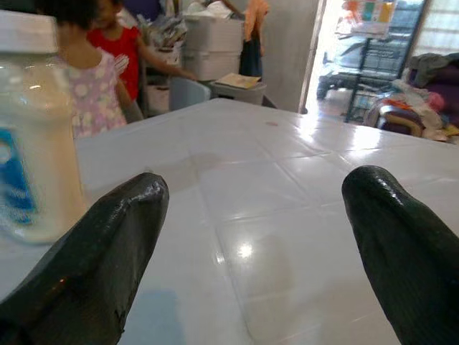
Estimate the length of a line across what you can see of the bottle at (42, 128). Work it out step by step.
Physical size ≈ 14.5 cm
Edge pixels: (42, 16), (42, 242)
Apparent size = 242 - 16 = 226 px
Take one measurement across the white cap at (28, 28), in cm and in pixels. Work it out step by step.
Physical size ≈ 2.0 cm
Edge pixels: (28, 53), (29, 15)
Apparent size = √((29 - 28)² + (53 - 15)²) = 38 px
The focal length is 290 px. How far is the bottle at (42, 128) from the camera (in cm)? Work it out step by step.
Depth = focal length × physical size / apparent size = 290 × 14.5 / 226 = 18.6 cm
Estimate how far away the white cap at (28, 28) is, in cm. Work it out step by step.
Depth = focal length × physical size / apparent size = 290 × 2.0 / 38 = 15.3 cm
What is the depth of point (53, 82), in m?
0.171
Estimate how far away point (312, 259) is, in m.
0.226
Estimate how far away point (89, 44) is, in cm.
95.7
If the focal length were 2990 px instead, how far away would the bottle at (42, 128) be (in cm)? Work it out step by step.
Depth = focal length × physical size / apparent size = 2990 × 14.5 / 226 = 191.8 cm
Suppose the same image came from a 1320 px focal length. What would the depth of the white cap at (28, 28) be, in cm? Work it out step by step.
Depth = focal length × physical size / apparent size = 1320 × 2.0 / 38 = 69.5 cm
